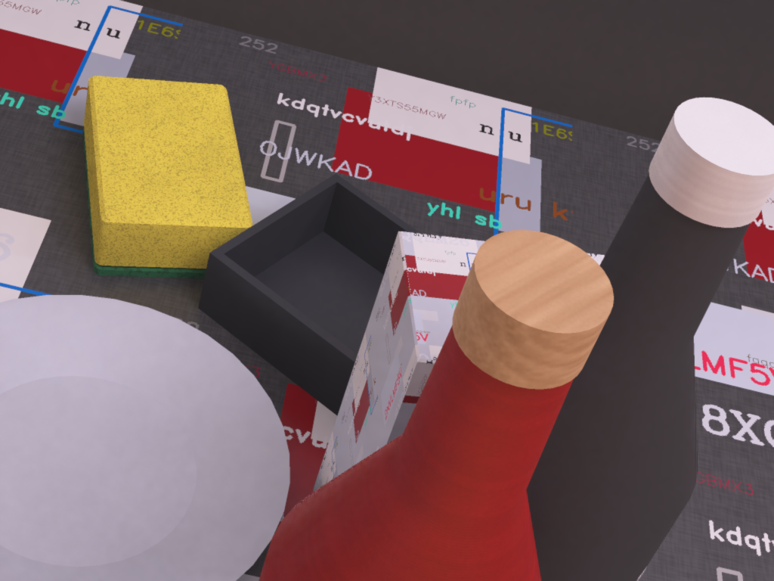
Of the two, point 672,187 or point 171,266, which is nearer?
point 672,187

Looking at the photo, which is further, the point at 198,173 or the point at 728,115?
the point at 198,173

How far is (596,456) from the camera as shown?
0.384 m

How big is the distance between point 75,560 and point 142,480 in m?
0.050

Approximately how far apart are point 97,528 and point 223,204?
180mm

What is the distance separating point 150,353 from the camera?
2.084ft

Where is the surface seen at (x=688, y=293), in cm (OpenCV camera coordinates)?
(7.8, 0.1, 35.9)

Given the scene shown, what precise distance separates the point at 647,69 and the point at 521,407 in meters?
0.711

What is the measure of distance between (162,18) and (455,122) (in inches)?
7.41

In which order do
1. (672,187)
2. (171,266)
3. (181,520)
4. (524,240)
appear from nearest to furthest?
(524,240) → (672,187) → (181,520) → (171,266)

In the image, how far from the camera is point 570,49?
959mm

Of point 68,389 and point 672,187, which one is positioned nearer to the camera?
point 672,187

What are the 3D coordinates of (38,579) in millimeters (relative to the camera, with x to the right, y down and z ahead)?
(-136, 112, 542)

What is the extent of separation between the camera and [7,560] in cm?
54.7

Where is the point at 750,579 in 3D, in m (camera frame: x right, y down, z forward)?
(0.167, 0.133, 0.640)

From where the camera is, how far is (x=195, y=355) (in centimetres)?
63.7

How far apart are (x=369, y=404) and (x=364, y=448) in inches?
0.67

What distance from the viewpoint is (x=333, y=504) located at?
342 millimetres

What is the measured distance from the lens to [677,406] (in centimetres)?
38.6

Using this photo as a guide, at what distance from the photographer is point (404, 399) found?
47.7cm

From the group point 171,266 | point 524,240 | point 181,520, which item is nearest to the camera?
point 524,240

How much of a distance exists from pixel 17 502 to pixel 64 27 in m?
0.344

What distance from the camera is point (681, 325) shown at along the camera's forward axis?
36.7 cm
